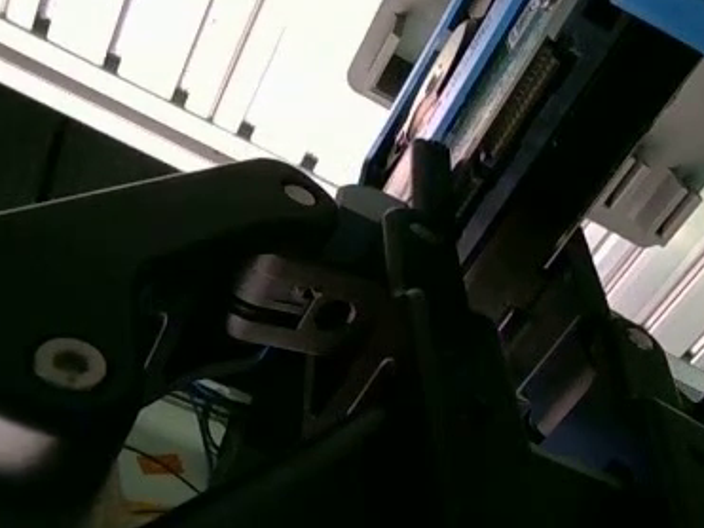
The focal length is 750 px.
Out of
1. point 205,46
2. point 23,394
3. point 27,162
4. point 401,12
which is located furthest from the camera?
point 27,162

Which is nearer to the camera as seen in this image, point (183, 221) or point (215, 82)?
point (183, 221)

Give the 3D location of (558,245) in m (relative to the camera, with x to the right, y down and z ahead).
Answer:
(0.039, -0.003, 0.138)

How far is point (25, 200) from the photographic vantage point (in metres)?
1.434

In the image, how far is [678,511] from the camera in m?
0.081

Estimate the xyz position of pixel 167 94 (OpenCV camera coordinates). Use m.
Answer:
(-0.102, -0.095, 0.433)

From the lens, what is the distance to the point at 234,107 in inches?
17.04

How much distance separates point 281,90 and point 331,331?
32.9 cm

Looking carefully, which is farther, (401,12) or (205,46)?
(205,46)

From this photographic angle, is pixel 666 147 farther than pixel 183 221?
Yes

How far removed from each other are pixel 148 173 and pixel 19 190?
253 mm

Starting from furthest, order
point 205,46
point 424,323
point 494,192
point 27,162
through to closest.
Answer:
point 27,162 > point 205,46 > point 494,192 > point 424,323

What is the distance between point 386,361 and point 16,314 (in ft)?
0.141

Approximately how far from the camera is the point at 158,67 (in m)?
0.426

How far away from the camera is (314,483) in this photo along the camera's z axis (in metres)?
0.077

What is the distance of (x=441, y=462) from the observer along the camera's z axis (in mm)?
76

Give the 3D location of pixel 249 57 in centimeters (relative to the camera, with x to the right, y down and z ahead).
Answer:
(-5.5, -11.2, 41.8)

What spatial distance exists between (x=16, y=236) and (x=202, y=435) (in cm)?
143.9

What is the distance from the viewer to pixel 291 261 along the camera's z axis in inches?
4.27

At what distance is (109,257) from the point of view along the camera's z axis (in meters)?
0.089

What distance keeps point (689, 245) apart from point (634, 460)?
0.387 meters

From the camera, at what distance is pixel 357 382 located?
10.4cm
